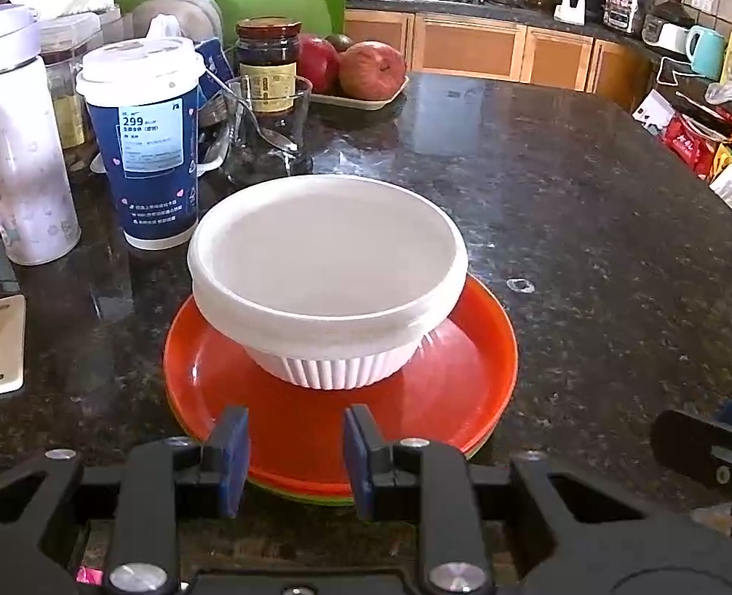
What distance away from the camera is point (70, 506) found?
0.07 m

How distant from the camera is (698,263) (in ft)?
1.49

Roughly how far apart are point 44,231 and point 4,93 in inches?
4.50

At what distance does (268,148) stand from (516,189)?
0.808ft

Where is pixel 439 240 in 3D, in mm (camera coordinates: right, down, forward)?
(37, -28, 269)

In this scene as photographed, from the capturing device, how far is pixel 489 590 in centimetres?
6.0

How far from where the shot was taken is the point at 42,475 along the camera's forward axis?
0.254 ft

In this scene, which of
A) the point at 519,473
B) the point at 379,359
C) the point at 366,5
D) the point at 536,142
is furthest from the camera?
the point at 366,5

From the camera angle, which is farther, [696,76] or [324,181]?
[696,76]

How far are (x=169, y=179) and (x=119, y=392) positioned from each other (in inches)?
6.29

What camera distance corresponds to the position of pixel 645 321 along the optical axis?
1.241 ft

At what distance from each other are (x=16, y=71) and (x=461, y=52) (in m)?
2.71

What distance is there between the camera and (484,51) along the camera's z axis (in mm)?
2628

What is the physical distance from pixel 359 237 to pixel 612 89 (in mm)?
3074

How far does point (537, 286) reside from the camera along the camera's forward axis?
0.40 m

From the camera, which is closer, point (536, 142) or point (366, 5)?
point (536, 142)

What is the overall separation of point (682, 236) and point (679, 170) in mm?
209

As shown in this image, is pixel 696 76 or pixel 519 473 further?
pixel 696 76

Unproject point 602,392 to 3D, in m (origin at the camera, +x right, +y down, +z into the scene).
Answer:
(0.152, 0.059, 0.320)

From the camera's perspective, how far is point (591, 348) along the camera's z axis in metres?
0.35

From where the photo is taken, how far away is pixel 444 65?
267.0 cm

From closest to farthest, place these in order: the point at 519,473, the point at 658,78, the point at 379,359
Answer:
the point at 519,473
the point at 379,359
the point at 658,78

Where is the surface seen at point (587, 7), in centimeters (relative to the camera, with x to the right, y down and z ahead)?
(131.3, -163.2, 260.9)
